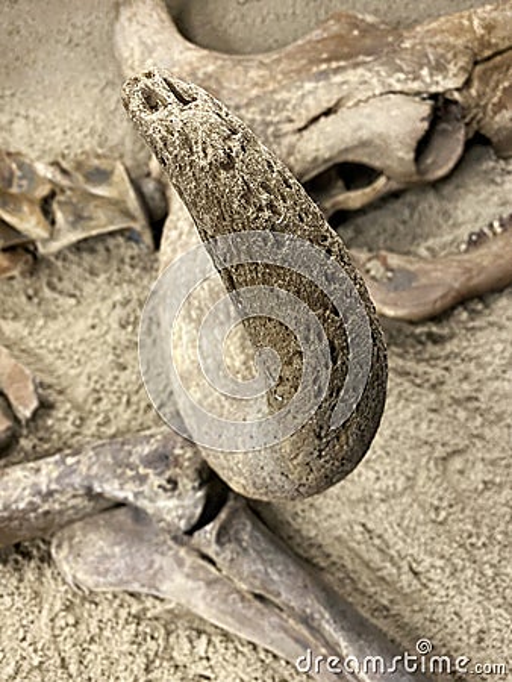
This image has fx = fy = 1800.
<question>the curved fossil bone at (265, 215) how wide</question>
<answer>10.0 centimetres</answer>
